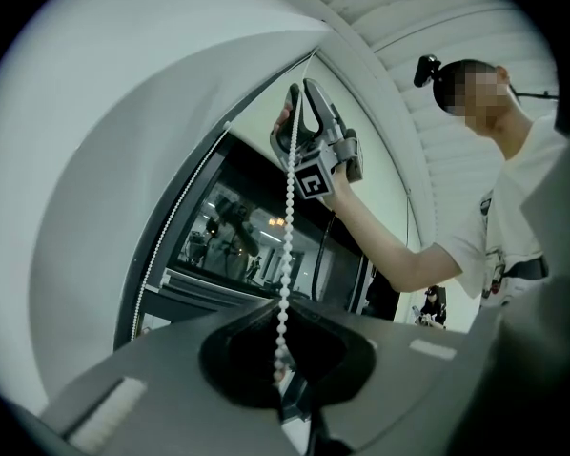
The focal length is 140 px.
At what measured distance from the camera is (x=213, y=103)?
26.2 cm

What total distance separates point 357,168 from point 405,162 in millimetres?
1427

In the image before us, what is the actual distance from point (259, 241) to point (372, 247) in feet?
0.941

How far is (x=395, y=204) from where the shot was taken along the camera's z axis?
97.3 cm

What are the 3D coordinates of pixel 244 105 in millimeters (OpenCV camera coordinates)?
(-108, -333, 315)

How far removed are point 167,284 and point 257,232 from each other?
26.1 centimetres

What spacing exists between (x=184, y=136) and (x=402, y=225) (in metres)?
1.531

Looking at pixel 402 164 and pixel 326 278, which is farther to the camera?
pixel 402 164

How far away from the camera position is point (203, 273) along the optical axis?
308 mm

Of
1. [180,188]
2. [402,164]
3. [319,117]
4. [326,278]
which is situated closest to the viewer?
[319,117]

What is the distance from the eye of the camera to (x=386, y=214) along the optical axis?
0.812 meters

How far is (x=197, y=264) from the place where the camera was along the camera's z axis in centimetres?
30.4

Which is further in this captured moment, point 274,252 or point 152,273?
point 274,252

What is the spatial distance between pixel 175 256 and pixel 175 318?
0.145 metres

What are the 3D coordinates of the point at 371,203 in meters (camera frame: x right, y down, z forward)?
(0.438, -0.125, 0.667)

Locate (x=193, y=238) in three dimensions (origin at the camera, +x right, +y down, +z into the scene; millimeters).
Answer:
(-214, 25, 305)

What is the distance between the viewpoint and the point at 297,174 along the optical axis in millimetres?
206

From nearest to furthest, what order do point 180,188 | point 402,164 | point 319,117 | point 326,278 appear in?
point 319,117, point 180,188, point 326,278, point 402,164

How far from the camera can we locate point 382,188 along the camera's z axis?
814mm

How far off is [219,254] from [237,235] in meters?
0.069

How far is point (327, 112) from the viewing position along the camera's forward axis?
0.178 metres

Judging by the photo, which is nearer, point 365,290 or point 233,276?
point 233,276

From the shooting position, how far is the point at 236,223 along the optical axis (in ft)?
1.226
